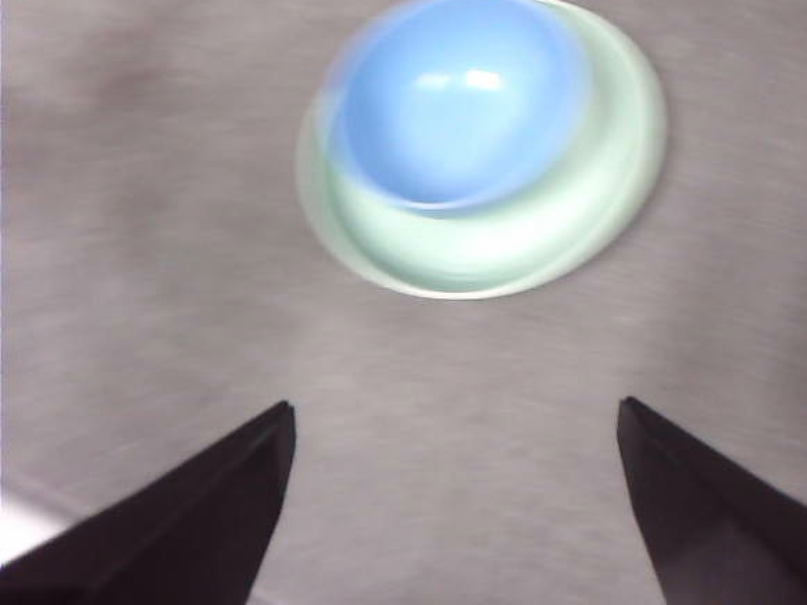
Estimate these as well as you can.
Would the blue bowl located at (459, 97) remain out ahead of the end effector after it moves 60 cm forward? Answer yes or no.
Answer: No
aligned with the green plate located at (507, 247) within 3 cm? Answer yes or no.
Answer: No
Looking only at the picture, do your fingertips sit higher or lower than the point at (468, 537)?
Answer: The fingertips are higher in the picture.
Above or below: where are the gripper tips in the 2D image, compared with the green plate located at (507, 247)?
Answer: In the 2D image, the gripper tips are below the green plate located at (507, 247).
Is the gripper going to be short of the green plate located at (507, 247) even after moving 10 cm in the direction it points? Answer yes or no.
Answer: Yes
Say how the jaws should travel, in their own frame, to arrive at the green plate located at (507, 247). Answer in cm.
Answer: Move the gripper 3.0 cm right, 4.6 cm down and 23.5 cm forward.
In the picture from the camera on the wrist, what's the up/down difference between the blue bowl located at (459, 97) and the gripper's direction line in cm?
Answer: Go 3.0 cm up.
